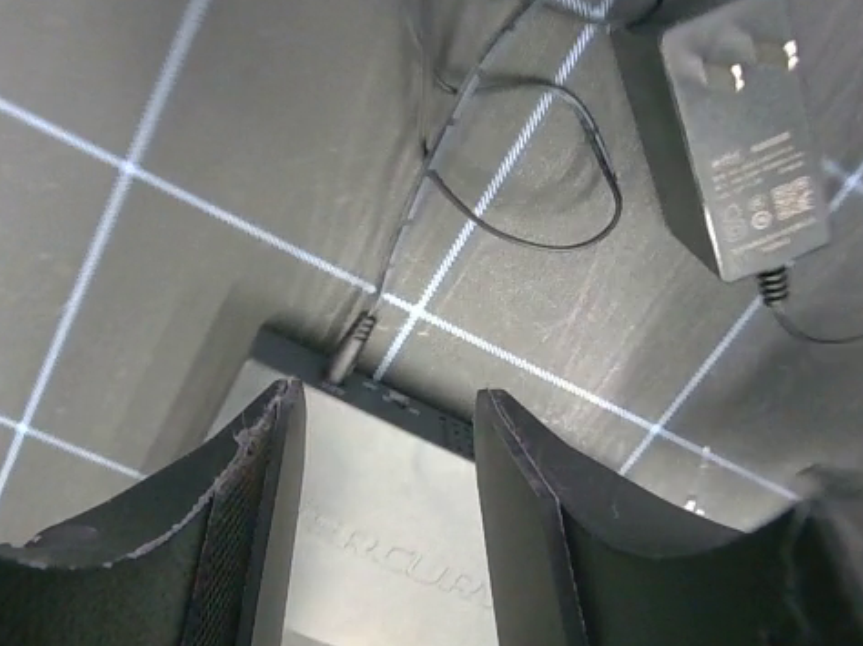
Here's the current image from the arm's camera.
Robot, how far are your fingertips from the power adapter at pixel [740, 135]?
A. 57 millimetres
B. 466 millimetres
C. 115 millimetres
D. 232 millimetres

C

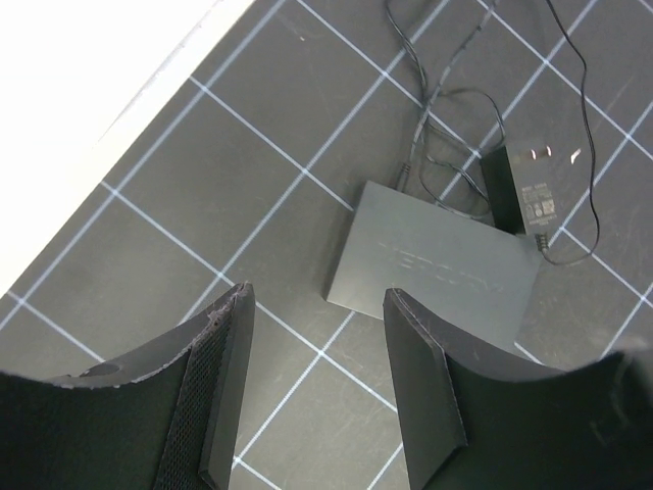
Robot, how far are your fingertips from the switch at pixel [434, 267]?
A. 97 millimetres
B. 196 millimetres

B

